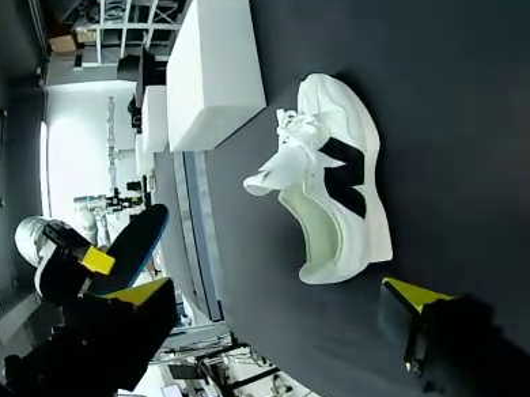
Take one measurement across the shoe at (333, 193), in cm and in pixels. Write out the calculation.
Real size: about 24.0 cm
Opposite edges: (282, 110), (375, 261)
Apparent size = sqrt((375 - 282)^2 + (261 - 110)^2) = 177 px
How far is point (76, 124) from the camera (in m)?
3.92
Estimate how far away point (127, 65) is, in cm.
390.2
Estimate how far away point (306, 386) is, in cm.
56.2
